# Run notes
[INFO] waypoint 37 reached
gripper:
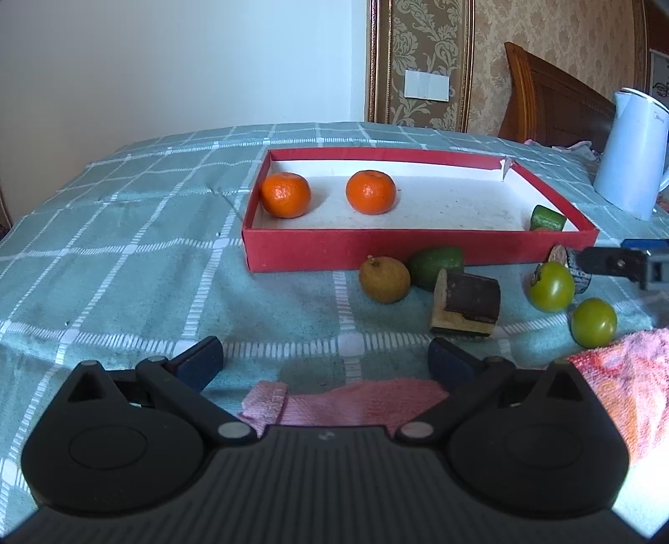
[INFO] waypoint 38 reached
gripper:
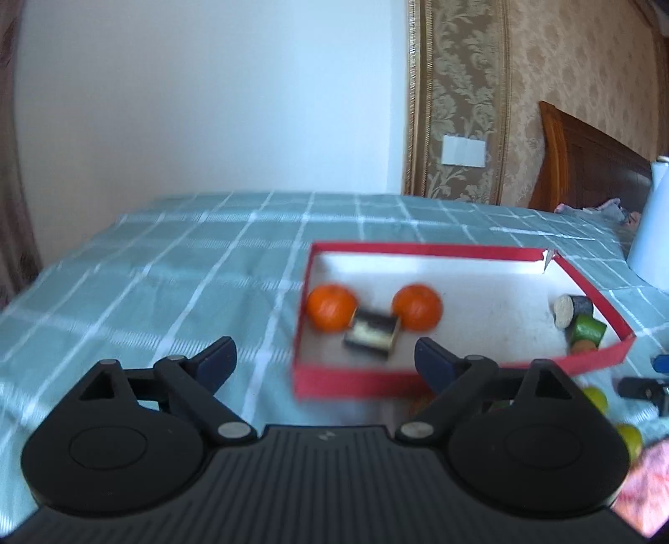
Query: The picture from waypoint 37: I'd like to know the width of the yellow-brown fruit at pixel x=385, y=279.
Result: Best guess: 1.2 in.
